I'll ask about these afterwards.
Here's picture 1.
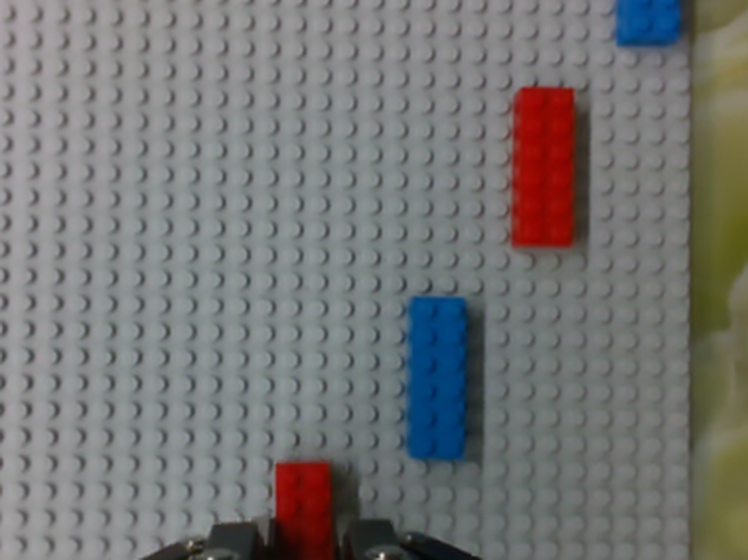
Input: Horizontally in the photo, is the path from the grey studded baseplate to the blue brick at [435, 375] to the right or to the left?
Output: Right.
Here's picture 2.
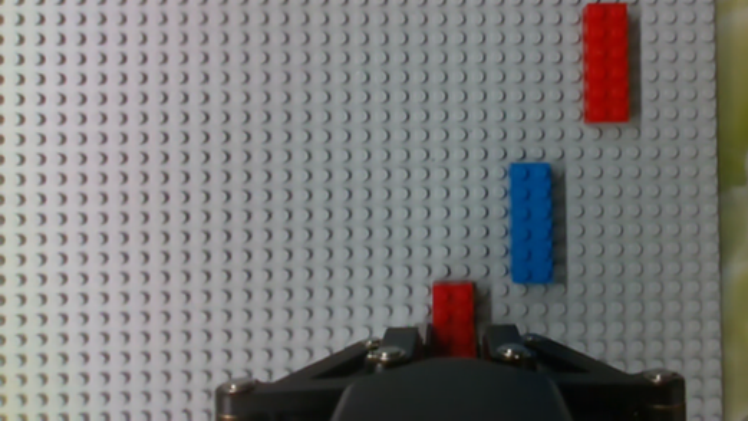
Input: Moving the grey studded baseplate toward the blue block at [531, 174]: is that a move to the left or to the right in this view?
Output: Right.
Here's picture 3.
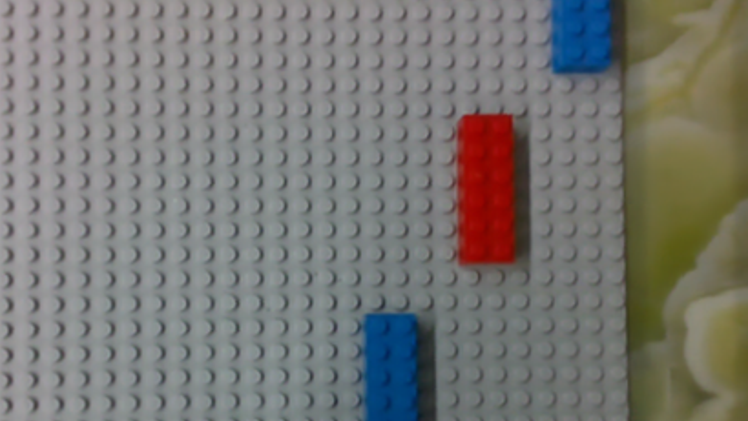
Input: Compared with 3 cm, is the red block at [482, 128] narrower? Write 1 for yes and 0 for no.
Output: 1
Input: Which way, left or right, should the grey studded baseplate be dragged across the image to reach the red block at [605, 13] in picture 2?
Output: Right.
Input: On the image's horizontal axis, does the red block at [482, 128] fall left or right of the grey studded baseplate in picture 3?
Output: Right.
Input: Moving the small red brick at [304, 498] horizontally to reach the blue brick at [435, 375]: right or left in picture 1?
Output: Right.
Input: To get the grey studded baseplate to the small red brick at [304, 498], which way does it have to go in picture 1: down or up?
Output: Down.
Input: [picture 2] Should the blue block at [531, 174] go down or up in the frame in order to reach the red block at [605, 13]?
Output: Up.
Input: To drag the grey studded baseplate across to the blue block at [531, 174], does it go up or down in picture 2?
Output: Down.
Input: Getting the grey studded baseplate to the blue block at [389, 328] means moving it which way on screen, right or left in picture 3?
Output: Right.
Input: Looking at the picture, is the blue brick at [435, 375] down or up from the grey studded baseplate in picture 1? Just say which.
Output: Down.
